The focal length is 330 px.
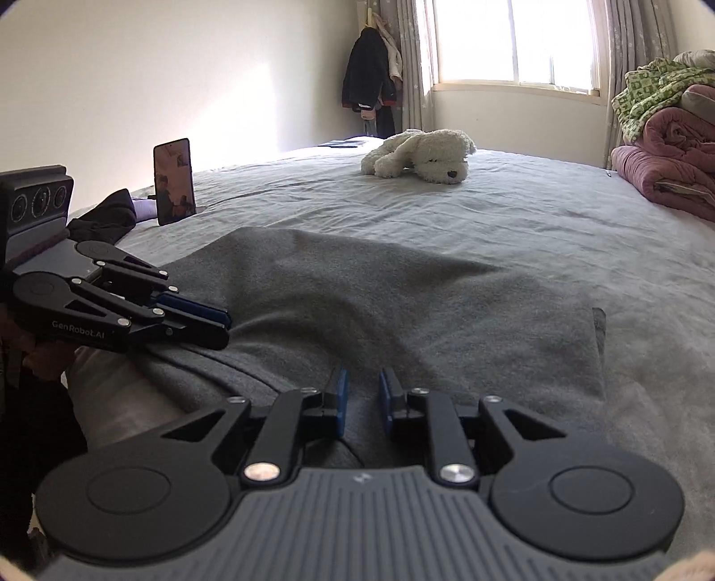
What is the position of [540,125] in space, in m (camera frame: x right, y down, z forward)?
(1.370, -1.294, 2.008)

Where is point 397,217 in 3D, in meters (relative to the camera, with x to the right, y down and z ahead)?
(0.050, -0.103, 0.428)

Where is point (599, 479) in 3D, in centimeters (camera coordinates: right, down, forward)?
(4.6, 3.5, 4.4)

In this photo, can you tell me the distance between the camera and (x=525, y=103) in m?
2.002

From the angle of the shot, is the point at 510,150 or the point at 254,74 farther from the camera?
the point at 510,150

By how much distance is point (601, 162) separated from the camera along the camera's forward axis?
1.781 m

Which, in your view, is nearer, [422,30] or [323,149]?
[323,149]

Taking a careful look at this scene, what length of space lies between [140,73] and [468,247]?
193.2cm

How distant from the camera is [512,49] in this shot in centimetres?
190.6

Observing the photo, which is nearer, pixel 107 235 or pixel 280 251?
pixel 280 251

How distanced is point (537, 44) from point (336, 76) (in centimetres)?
169.5

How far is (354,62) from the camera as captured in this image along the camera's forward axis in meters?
2.212

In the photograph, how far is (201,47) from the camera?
1.395 metres

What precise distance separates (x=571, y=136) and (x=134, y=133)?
9.367ft

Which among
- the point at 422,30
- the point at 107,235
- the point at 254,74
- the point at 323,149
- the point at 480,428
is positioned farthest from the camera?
the point at 422,30

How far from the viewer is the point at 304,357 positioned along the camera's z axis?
0.181m

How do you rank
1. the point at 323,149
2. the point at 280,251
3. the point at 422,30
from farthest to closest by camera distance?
1. the point at 422,30
2. the point at 323,149
3. the point at 280,251

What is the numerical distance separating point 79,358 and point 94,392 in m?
0.049

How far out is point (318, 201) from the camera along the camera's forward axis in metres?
0.533

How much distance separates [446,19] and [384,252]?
10.007ft

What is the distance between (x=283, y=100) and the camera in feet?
6.664

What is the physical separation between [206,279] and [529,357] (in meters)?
0.242

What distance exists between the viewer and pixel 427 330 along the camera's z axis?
18.0cm
